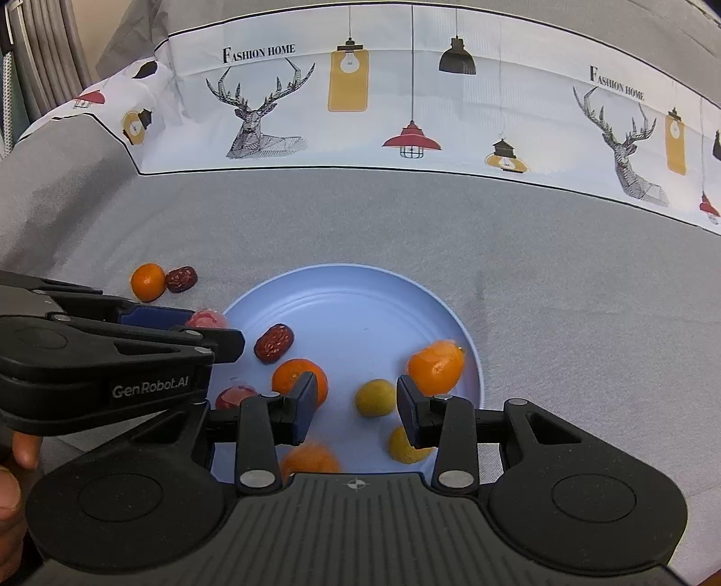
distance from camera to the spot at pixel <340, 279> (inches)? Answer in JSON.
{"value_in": 10.8}
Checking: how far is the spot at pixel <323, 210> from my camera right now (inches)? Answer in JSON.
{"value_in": 14.4}
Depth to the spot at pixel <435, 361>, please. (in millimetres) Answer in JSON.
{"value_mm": 209}
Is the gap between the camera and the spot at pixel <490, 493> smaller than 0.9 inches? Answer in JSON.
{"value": false}
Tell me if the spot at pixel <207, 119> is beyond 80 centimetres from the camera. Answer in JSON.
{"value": false}
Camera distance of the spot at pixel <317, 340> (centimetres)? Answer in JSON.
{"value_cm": 25.8}
